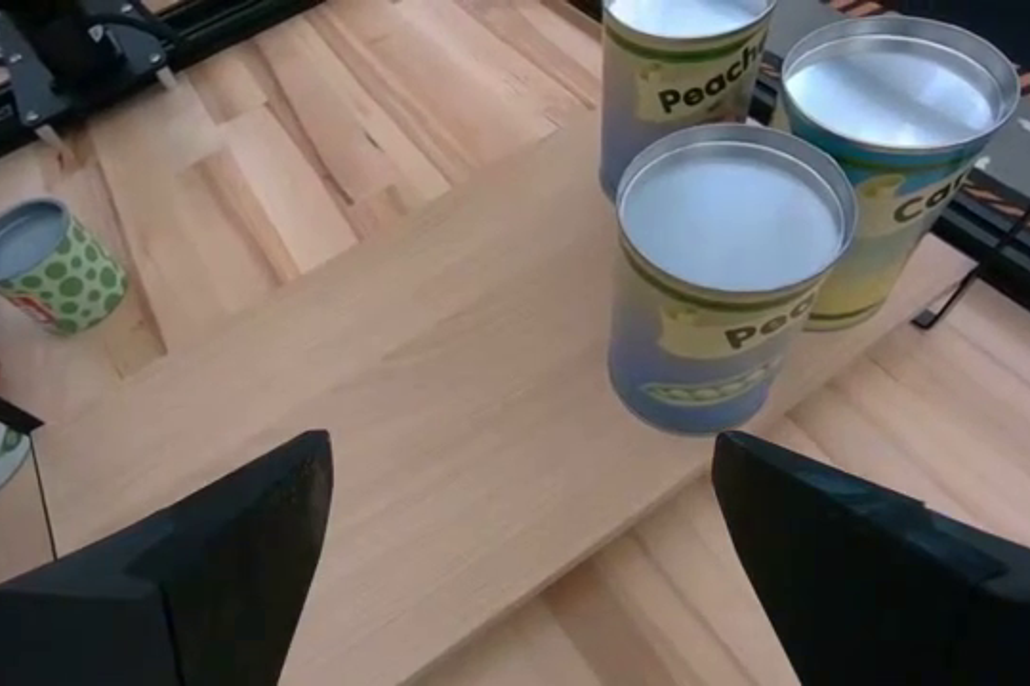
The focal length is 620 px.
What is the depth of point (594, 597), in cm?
26.3
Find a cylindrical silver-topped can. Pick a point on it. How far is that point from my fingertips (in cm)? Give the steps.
Where the fingertips would meet: pixel (532, 452), depth ≈ 10.9 cm
Cylindrical silver-topped can: pixel (683, 44), depth ≈ 23.1 cm
Ahead = object depth - fingertip depth = 23.1 - 10.9 = 12.2 cm
Right of the fingertips ≈ 6.9 cm
Down from the fingertips ≈ -13.2 cm
Straight-line distance = √(ahead² + right² + down²) = √(12.2² + 6.9² + (-13.2)²) = 19.3 cm
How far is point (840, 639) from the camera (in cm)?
7.7
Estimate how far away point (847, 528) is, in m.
0.074
